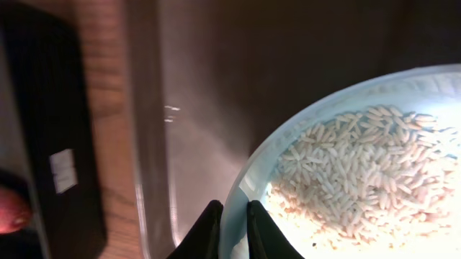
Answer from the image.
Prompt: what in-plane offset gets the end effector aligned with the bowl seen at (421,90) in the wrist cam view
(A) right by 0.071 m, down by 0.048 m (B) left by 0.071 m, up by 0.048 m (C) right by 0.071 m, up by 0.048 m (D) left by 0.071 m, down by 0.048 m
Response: (C)

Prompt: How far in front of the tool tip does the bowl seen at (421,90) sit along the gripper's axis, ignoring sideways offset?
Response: 0.013 m

